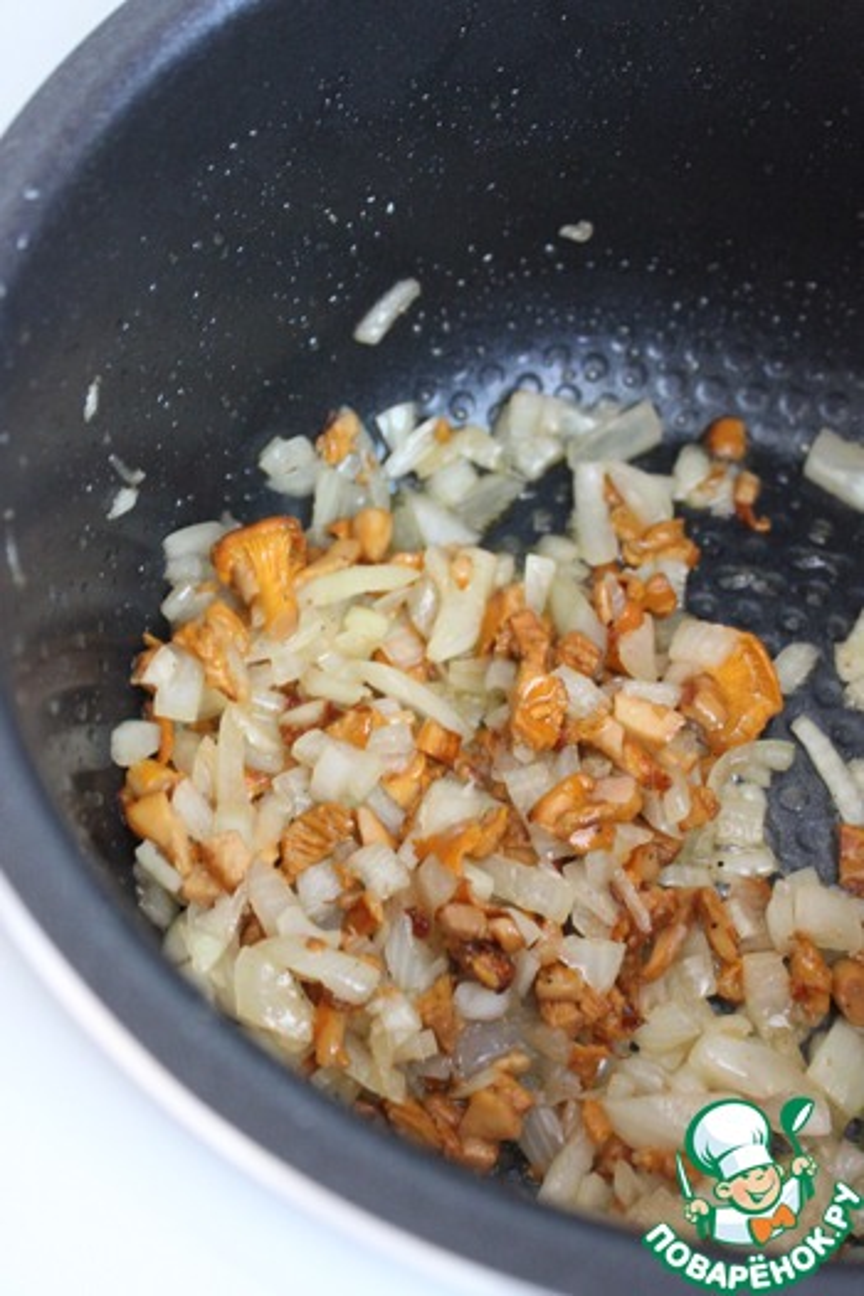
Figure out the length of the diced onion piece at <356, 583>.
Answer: 2.3 centimetres.
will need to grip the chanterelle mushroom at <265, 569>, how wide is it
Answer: 1.6 centimetres.
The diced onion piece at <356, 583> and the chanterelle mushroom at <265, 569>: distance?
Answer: 1.9 centimetres.
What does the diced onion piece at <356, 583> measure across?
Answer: 0.5 centimetres.
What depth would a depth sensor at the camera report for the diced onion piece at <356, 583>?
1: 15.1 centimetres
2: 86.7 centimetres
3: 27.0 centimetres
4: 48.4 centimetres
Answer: 4
